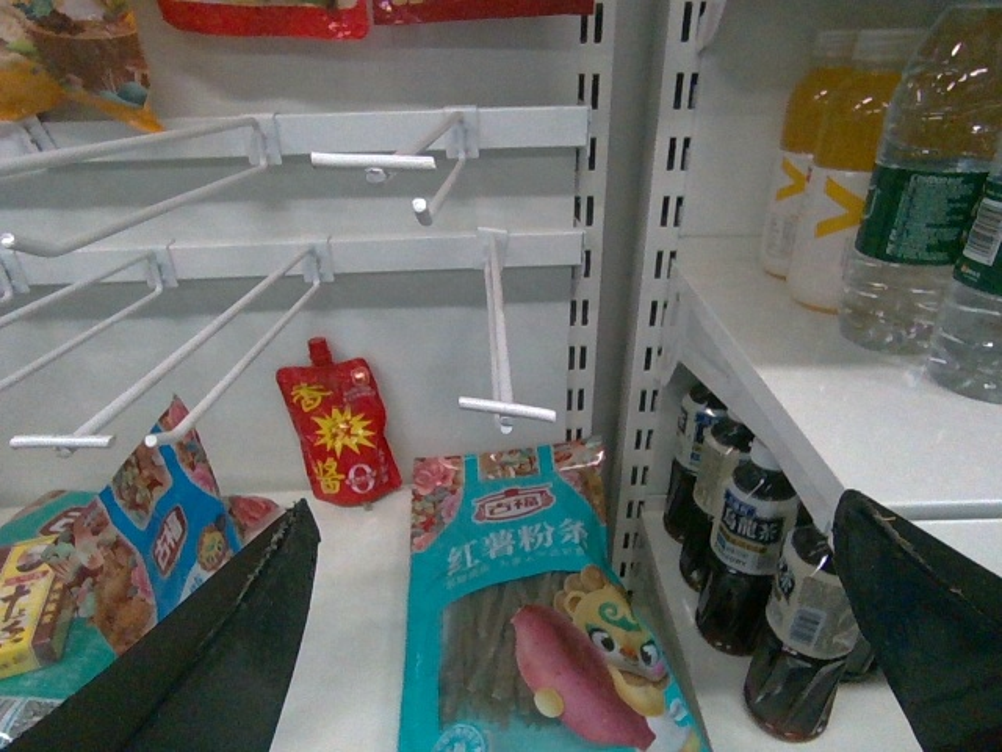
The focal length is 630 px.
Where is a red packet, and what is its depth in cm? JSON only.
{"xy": [332, 398], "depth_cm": 60.6}
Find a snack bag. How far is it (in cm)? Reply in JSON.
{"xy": [534, 657], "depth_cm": 42.9}
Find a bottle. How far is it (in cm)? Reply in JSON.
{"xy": [944, 116], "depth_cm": 33.5}
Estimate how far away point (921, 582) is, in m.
0.081
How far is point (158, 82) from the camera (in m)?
0.456
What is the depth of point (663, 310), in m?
0.598
